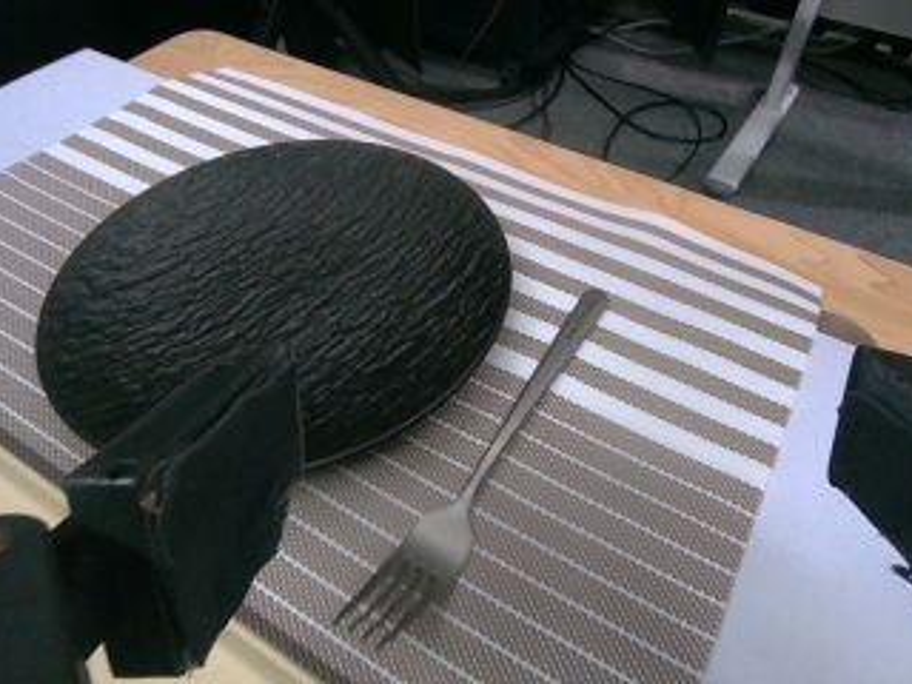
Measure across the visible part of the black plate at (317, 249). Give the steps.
Real size ≈ 20.5 cm
Edge pixels: (58, 275), (500, 322)
Apparent size = √((500 - 58)² + (322 - 275)²) = 444 px
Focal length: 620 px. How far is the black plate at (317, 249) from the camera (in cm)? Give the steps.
Depth = focal length · real size / apparent size = 620 · 20.5 / 444 = 28.6 cm
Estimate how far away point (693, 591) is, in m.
0.22
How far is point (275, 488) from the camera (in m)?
0.08
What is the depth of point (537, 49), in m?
1.53
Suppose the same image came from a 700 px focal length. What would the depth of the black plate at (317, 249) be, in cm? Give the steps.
Depth = focal length · real size / apparent size = 700 · 20.5 / 444 = 32.3 cm
